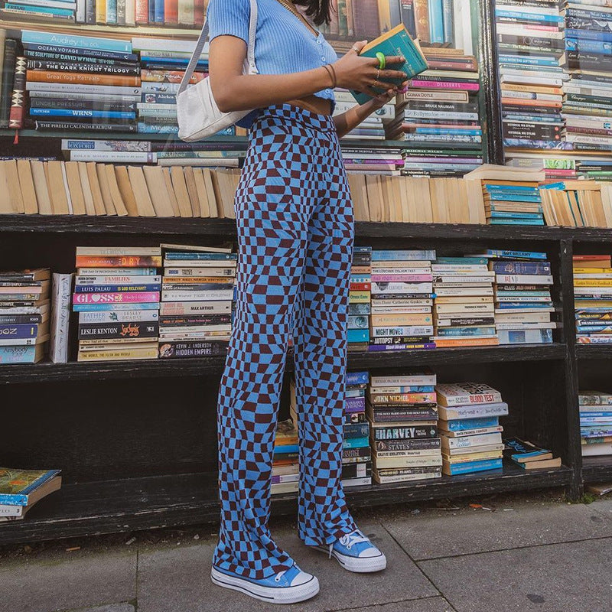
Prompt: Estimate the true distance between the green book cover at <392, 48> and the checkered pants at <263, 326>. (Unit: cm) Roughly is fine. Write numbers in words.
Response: sixty-four centimetres

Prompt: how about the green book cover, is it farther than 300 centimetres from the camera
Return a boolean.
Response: false

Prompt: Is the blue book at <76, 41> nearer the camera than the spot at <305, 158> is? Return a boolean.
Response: false

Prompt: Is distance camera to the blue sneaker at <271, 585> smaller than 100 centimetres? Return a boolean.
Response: false

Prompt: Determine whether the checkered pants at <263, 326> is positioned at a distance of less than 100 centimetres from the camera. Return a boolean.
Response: false

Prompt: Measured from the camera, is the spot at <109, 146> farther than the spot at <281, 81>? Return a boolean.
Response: true

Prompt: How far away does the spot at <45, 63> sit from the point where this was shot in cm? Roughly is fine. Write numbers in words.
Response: two hundred nine centimetres

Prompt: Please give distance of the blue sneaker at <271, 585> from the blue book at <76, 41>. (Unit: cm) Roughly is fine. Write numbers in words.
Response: one hundred sixty-one centimetres

